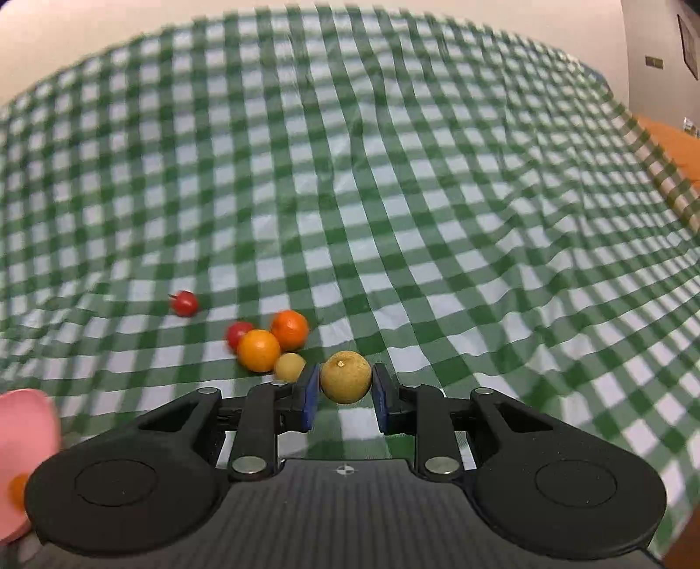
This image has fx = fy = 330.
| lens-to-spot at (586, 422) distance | 0.191 m. |
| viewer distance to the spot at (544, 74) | 0.583 m. |
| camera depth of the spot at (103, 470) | 0.044 m. |
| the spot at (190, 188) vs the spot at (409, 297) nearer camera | The spot at (409, 297). |
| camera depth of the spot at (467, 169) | 0.465 m. |
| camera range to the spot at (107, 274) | 0.403 m. |
